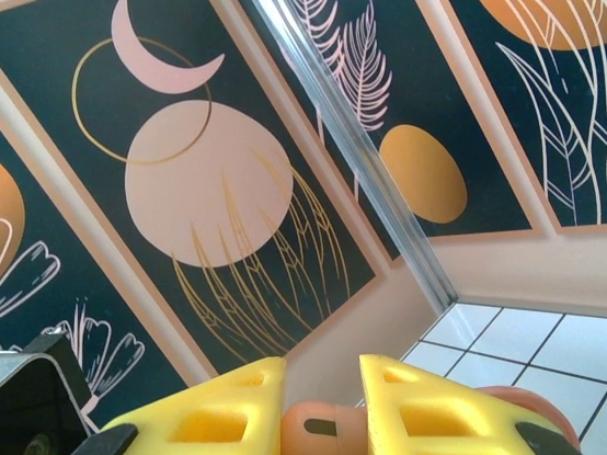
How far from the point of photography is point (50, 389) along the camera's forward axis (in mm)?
101

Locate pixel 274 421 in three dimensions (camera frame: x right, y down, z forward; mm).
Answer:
(-4, 30, 67)

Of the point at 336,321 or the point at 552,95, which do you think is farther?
the point at 336,321

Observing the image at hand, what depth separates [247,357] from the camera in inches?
26.07

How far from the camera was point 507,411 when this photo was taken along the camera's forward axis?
0.214 ft

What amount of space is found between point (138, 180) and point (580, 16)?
0.56 metres

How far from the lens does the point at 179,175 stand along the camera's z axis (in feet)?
2.10

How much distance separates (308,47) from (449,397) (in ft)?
2.38

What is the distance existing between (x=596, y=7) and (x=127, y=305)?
63.3cm

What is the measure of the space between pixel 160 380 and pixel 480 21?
611mm

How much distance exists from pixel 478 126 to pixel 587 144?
0.13 meters

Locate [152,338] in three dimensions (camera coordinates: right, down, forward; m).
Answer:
(-0.210, 0.154, 0.609)

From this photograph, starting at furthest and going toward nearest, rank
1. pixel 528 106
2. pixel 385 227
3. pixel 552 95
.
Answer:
pixel 385 227, pixel 528 106, pixel 552 95

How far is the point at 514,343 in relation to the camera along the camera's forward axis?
577mm

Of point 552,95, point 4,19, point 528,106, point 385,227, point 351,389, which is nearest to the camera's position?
point 552,95

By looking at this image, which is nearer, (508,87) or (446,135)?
(508,87)

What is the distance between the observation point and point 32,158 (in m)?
0.56

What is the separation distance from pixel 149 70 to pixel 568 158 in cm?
57.0

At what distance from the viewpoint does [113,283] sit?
0.59 m

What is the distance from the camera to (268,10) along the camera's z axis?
0.71m

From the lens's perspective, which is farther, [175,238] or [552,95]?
[175,238]

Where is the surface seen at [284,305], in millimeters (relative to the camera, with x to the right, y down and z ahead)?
(-30, 124, 694)

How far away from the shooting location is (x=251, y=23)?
2.312 ft
